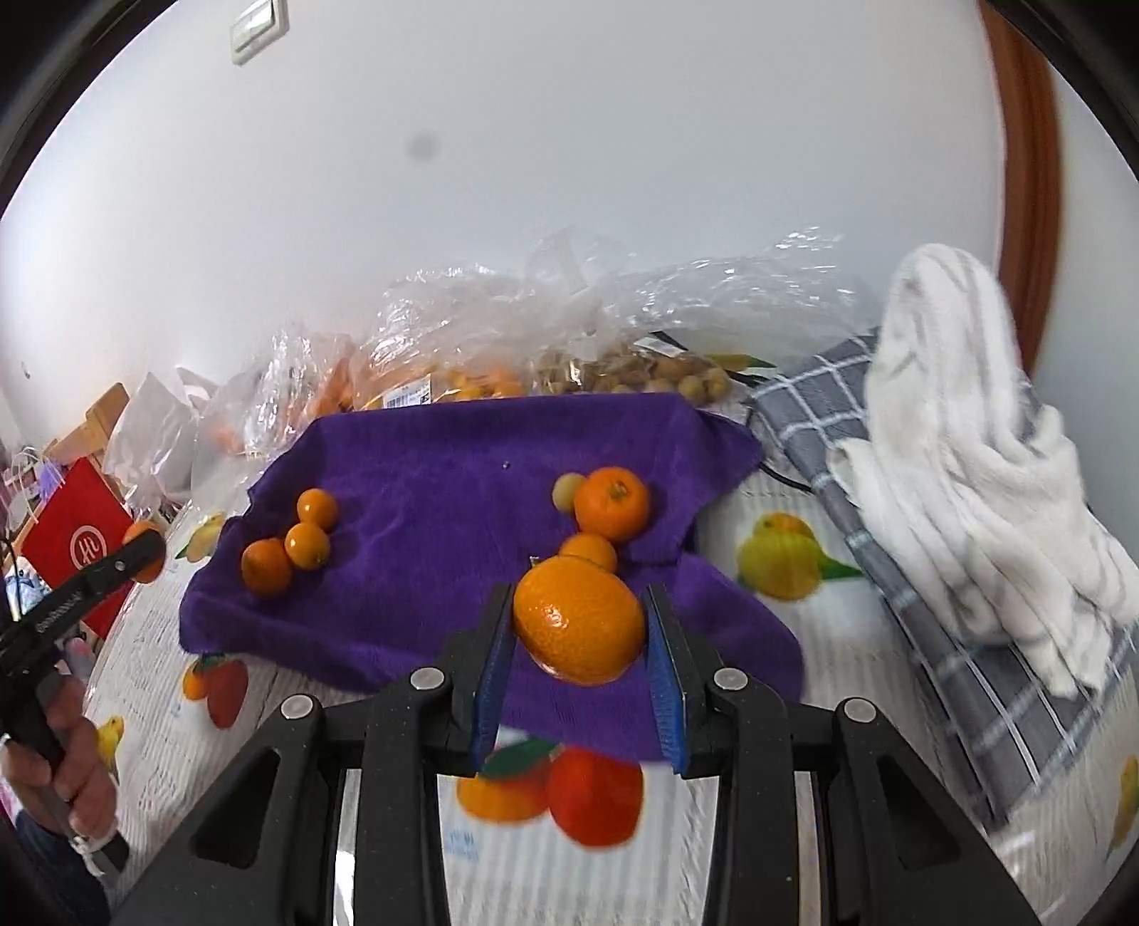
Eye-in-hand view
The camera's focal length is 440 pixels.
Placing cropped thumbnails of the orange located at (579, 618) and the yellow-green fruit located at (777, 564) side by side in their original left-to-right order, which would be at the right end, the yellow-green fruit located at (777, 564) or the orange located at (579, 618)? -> the yellow-green fruit
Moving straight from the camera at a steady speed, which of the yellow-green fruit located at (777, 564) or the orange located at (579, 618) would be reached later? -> the yellow-green fruit
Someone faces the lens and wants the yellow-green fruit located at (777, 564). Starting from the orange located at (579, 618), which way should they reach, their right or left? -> left
